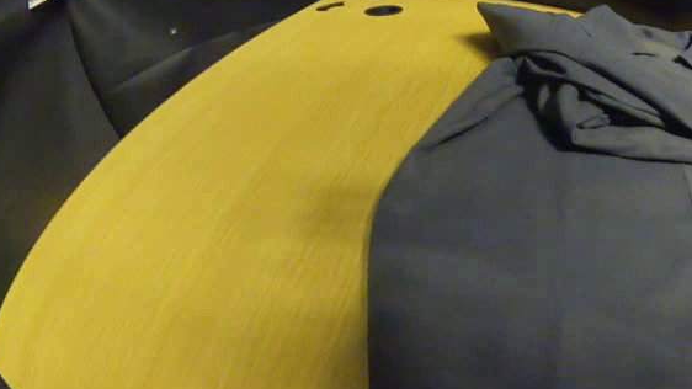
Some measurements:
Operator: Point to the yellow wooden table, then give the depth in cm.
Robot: (x=207, y=254), 22.4 cm
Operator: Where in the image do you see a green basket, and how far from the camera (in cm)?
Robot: I don't see any green basket in this image.
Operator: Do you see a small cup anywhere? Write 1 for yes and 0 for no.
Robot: 0
